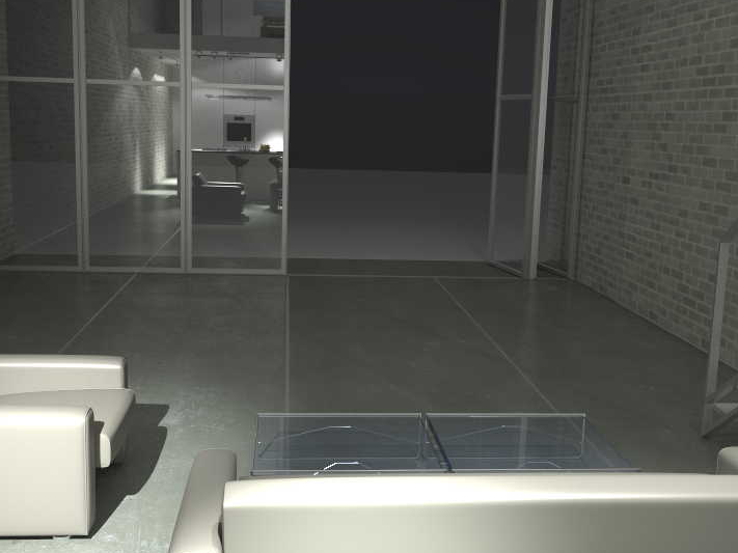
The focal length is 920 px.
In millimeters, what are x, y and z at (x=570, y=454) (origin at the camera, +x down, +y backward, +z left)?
(796, -4101, -898)

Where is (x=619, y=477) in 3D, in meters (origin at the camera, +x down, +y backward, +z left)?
(0.58, -2.64, -0.72)

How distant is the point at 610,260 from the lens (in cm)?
927

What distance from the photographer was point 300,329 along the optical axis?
7529 millimetres

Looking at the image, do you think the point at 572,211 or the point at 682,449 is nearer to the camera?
the point at 682,449

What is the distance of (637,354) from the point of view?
7.04 meters

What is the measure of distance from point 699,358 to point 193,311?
4201 millimetres

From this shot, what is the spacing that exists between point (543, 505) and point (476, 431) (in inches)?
72.2

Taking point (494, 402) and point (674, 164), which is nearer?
point (494, 402)

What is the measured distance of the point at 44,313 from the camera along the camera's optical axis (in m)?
7.82

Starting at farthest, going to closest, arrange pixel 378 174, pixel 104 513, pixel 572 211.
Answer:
pixel 378 174
pixel 572 211
pixel 104 513

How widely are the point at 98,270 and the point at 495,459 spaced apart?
22.5 ft

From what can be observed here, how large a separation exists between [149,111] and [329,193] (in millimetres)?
11695

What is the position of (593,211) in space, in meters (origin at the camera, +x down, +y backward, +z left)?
(-0.70, -9.83, -2.40)

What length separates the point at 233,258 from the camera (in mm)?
10015

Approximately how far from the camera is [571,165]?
10.3 metres

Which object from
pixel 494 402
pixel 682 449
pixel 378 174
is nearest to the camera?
pixel 682 449

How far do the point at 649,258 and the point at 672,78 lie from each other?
5.24ft

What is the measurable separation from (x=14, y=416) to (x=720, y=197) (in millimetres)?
5366

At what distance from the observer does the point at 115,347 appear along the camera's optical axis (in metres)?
6.78

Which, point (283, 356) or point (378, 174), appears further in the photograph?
point (378, 174)

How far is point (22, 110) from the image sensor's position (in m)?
9.56

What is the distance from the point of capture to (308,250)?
12017 mm
